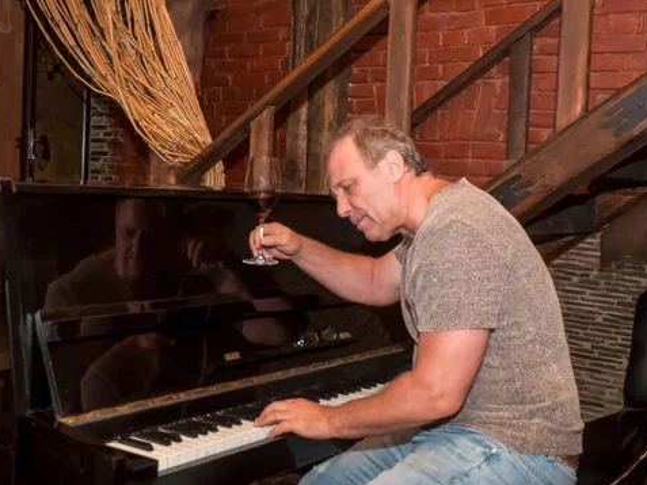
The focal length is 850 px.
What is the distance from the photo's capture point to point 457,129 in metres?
3.97

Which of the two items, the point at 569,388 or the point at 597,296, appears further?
the point at 597,296

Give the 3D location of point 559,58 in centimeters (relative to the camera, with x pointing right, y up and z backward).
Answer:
(74, 57, -264)

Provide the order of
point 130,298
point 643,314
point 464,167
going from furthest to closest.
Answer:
point 464,167 → point 643,314 → point 130,298

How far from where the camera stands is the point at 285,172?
434cm

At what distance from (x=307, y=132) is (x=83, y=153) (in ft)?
5.84

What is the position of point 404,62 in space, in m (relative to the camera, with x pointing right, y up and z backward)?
(0.28, 0.62, -2.93)

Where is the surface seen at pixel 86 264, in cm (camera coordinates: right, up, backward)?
(-51, -5, -184)

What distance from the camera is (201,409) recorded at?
192 centimetres

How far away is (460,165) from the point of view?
3948 mm

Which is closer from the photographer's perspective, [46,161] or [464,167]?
[464,167]

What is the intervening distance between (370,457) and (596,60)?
2.20 meters

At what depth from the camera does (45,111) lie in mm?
5180

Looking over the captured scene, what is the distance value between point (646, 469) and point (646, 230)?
2.09 m

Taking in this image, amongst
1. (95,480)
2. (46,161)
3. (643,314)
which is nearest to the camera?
(95,480)

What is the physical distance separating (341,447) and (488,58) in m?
2.22

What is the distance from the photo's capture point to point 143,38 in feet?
12.0

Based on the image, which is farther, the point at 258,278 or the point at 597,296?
the point at 597,296

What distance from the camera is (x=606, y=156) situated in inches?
100

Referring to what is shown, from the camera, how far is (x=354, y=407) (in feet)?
5.56

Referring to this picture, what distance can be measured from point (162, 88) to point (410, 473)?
7.98ft

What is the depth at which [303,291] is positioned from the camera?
7.51 ft

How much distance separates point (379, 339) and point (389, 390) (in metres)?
0.81
